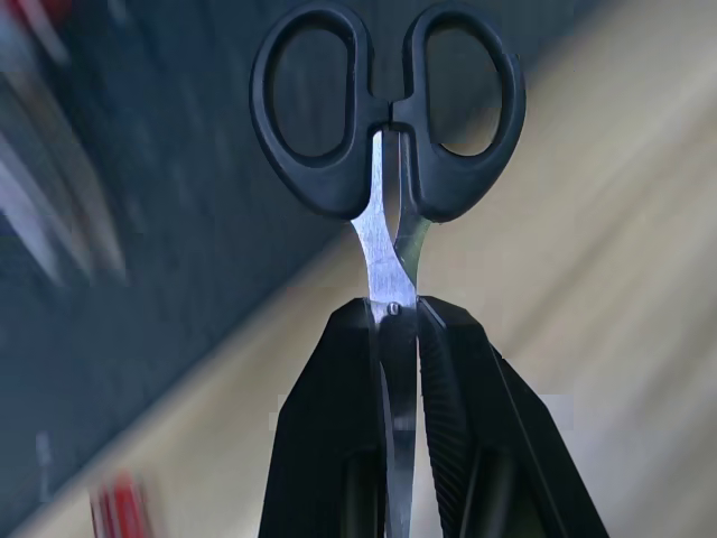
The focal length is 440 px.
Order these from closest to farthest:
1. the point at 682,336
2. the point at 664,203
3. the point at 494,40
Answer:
the point at 494,40 → the point at 682,336 → the point at 664,203

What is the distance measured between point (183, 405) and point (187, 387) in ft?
0.04

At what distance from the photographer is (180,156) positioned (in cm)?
18.7

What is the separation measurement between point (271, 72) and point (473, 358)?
0.222 ft

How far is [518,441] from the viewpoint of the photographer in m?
0.06

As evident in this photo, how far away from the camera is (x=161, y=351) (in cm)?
25.0

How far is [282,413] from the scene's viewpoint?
2.61 inches

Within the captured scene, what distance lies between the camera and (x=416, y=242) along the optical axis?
9.4 cm

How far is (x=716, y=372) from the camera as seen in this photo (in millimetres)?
195

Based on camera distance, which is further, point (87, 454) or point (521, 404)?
point (87, 454)

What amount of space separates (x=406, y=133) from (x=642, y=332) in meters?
0.18

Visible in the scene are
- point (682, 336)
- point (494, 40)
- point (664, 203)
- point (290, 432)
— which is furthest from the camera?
point (664, 203)

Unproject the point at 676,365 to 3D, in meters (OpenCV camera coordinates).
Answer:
(0.146, 0.044, 0.201)

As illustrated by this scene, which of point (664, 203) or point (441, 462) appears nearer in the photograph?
point (441, 462)

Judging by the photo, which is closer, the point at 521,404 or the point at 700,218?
the point at 521,404

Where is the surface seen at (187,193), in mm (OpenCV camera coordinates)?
(-77, -35, 199)

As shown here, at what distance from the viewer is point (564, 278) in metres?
0.24

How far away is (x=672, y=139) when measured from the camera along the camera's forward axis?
0.26 metres

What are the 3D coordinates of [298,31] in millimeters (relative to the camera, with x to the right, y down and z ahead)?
(-12, -49, 89)

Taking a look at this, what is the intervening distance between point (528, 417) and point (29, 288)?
0.20 metres

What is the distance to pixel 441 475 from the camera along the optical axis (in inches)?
2.89

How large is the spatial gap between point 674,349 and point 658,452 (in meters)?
0.05

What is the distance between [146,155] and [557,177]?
223 millimetres
